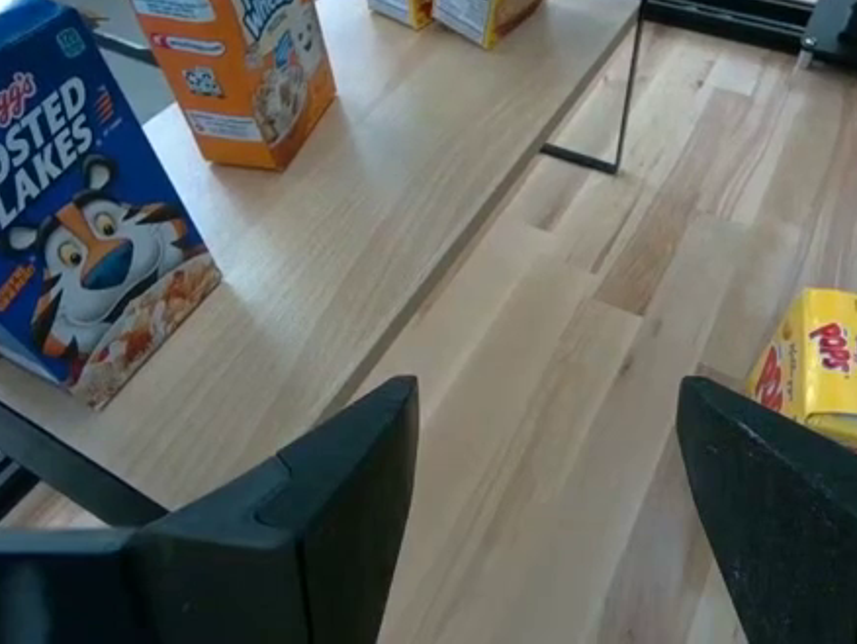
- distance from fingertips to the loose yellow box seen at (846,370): 20.2 centimeters
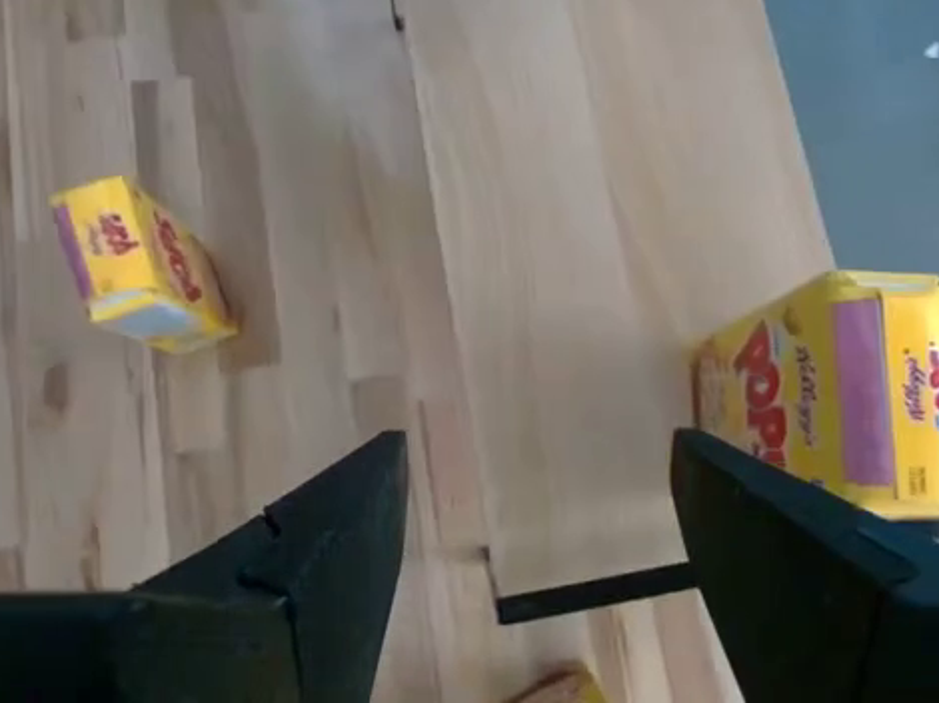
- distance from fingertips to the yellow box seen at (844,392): 12.6 centimeters
